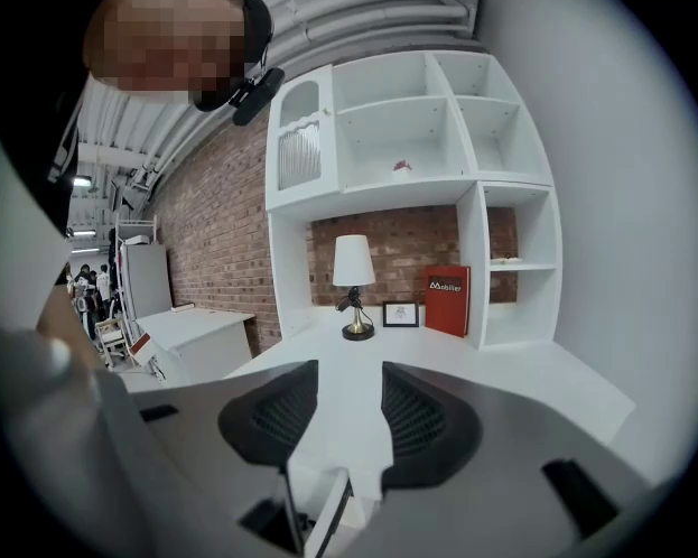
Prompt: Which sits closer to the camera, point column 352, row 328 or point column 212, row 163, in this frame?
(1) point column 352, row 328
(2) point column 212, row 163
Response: (1) point column 352, row 328

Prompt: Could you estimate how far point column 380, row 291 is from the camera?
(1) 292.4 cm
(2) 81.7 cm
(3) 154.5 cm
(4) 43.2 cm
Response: (2) 81.7 cm

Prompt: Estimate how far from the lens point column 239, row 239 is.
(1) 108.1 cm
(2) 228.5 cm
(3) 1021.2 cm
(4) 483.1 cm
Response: (1) 108.1 cm

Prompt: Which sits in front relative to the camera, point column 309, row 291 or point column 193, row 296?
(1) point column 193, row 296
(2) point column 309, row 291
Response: (2) point column 309, row 291

